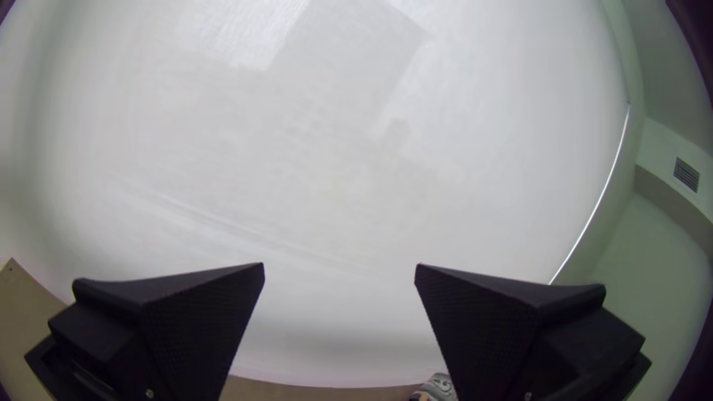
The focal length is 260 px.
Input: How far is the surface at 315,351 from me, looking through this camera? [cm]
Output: 45.8 cm
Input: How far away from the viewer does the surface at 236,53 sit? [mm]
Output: 215 mm
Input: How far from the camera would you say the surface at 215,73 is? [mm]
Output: 218 mm
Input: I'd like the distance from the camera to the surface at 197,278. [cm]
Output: 6.7 cm
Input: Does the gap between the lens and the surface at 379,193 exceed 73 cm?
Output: No
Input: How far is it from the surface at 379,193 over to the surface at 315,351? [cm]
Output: 35.0 cm
